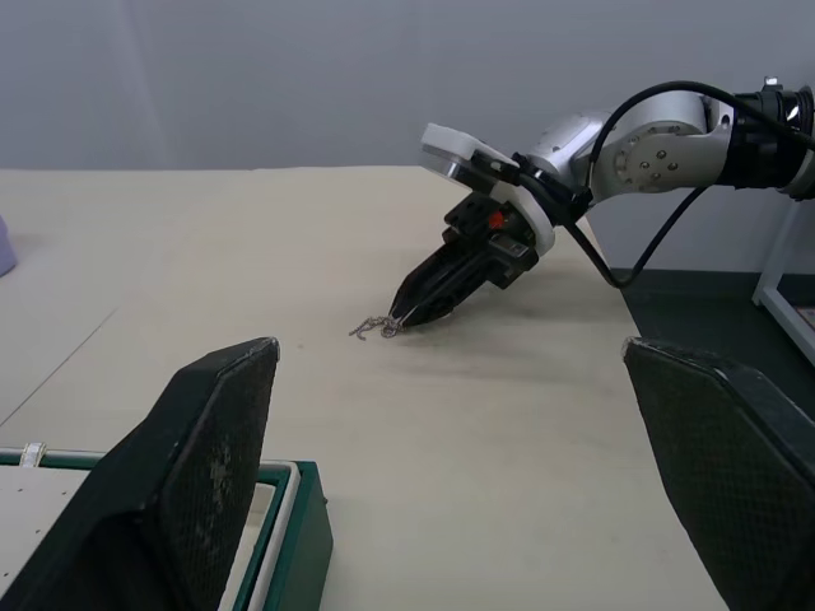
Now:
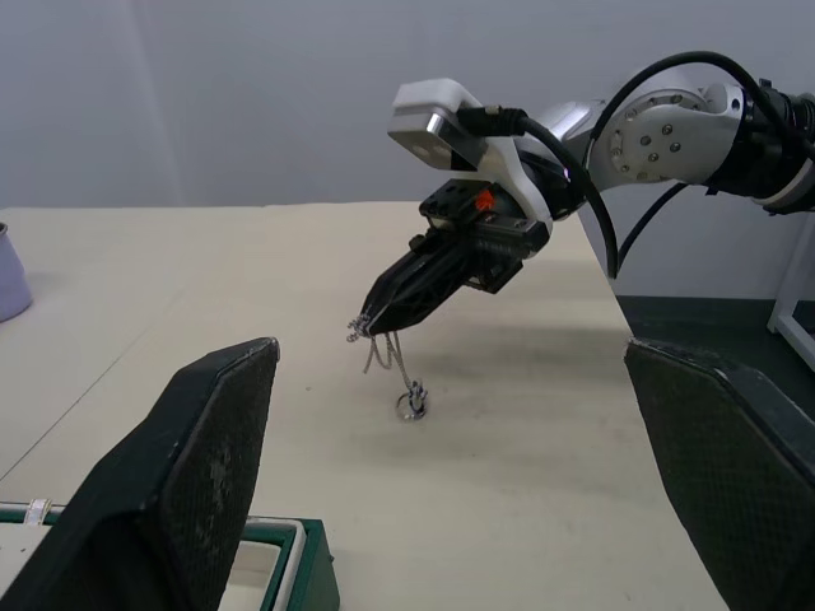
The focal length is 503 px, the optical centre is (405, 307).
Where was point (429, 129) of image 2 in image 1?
moved
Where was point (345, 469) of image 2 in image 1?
[338, 421]
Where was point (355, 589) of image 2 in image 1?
[348, 533]
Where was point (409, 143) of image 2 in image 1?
moved
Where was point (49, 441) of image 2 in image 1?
[39, 394]
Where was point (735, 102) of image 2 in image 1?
moved
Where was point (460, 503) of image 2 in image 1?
[451, 453]
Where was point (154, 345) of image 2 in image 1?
[144, 302]
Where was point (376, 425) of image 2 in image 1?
[368, 380]
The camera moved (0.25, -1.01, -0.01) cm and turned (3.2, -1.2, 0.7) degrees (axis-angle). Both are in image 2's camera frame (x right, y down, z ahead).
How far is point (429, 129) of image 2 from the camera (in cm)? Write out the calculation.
In image 1: it moved, so can't triangulate
Depth ≈ 23.5 cm
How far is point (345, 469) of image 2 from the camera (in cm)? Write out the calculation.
In image 1: (338, 421)
Lens distortion: small
With the camera's turn undone = (338, 421) rotated by (-3.2, 1.2, -0.7) degrees = (349, 451)
Parallax in y = 451 - 469 = -18 px
Pixels from centre = 451 - 307 = 144 px
Depth = (focal length × move down - pixels from centre × move ahead) / parallax = (503 × (-1.01) - 144 × (-0.01)) / (-18) = (-508.03 - (-1.44)) / (-18) = -506.59 / (-18) = 28.1 cm
